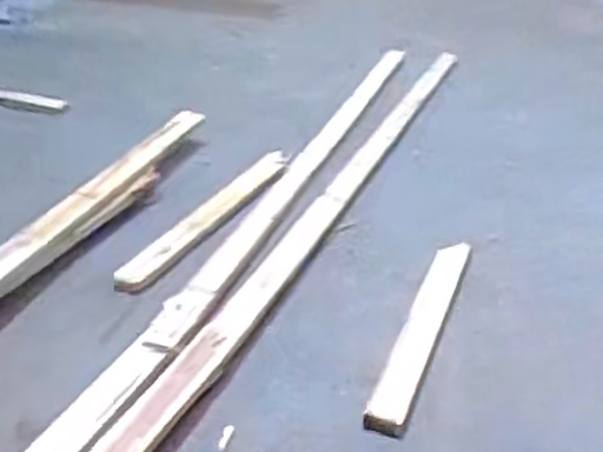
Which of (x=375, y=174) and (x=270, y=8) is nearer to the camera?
(x=375, y=174)

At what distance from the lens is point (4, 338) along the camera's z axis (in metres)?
0.898

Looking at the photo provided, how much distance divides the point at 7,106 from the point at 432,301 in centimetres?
88.1

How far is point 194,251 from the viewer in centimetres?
110.0

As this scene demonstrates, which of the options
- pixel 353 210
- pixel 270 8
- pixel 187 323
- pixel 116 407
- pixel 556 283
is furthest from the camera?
pixel 270 8

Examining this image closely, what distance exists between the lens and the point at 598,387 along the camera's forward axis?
3.299 feet

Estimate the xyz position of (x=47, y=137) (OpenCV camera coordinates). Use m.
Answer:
(-0.455, -0.159, 1.550)

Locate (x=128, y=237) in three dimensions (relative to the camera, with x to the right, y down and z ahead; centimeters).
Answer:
(-22.7, 1.5, 113.1)

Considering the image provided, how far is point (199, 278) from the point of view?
1.049 metres

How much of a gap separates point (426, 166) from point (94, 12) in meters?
1.120

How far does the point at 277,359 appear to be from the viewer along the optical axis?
93.1 cm

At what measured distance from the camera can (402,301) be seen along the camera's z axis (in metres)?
1.110

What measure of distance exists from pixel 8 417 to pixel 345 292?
1.466 feet

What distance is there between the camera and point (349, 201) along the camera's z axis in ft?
4.457

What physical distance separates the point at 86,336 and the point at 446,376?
403 mm

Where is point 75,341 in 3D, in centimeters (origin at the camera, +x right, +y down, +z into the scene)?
(-24.9, 12.8, 94.6)

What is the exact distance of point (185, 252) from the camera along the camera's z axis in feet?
3.599

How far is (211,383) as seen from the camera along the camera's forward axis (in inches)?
34.06

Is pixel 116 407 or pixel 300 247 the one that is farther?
pixel 300 247

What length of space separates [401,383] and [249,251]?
34.2cm

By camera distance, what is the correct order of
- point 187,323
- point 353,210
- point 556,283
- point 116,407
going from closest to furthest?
point 116,407 < point 187,323 < point 556,283 < point 353,210

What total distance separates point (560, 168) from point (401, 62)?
0.719 meters
